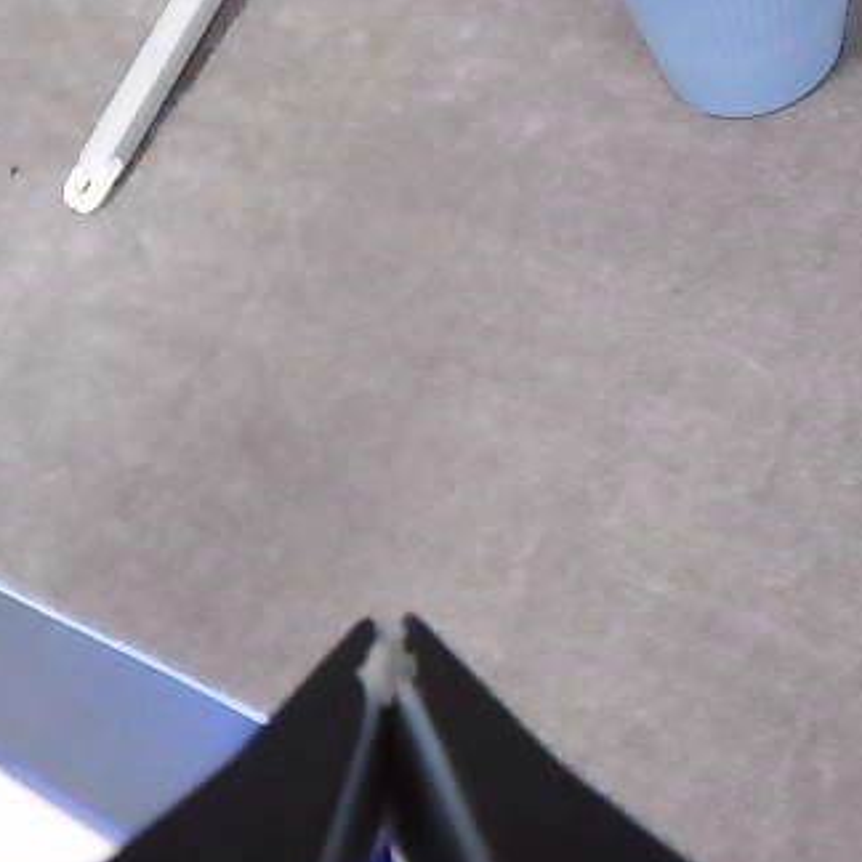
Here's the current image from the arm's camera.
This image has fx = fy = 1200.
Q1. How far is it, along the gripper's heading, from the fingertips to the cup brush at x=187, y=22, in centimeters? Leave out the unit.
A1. 39

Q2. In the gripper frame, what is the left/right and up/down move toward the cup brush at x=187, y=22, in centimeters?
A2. left by 8, then up by 5

